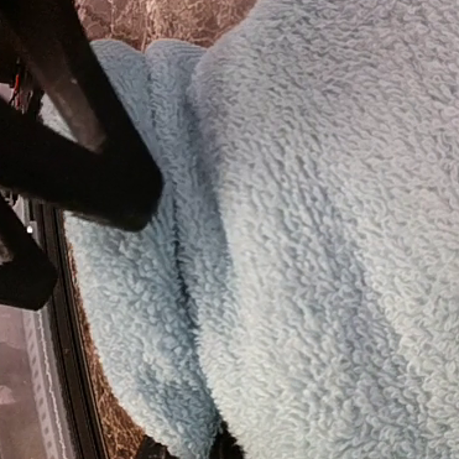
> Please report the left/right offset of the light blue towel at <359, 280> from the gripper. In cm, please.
2.6 right
